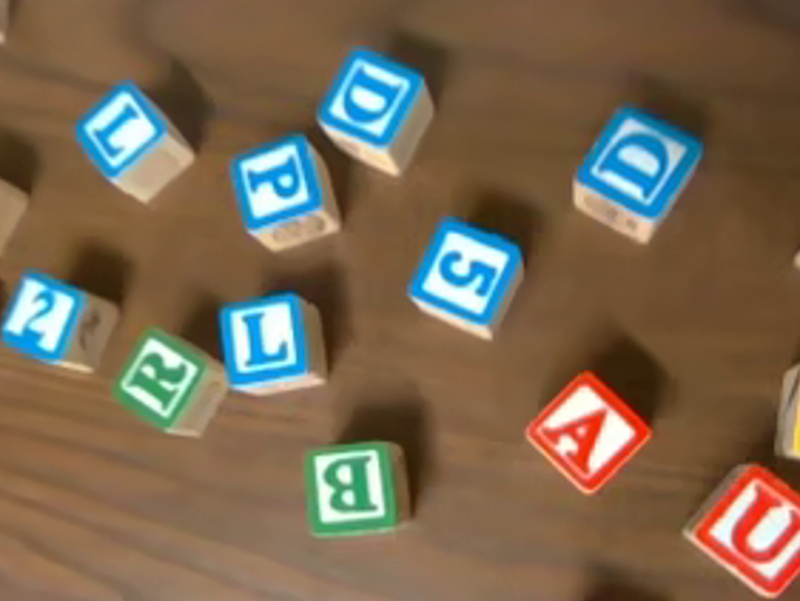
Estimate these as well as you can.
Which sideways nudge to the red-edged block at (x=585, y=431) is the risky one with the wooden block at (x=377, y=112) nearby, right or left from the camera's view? left
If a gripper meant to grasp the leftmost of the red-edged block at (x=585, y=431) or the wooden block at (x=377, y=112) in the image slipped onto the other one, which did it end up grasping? the red-edged block
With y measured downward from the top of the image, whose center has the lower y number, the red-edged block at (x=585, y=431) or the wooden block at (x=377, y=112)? the wooden block
